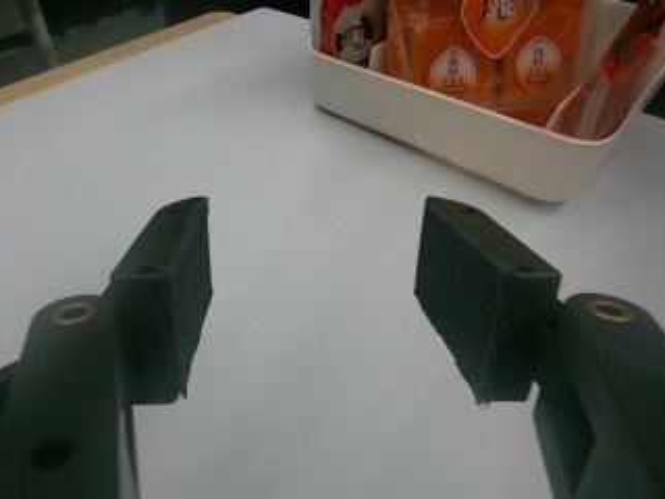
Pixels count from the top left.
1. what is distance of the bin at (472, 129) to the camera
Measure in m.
0.301 m
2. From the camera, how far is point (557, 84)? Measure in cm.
34.0 cm
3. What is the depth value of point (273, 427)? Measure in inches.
7.4 in
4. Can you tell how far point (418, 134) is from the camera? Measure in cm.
33.0 cm
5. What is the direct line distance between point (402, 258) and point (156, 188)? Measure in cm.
16.5 cm
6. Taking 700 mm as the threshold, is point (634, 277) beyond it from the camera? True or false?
False
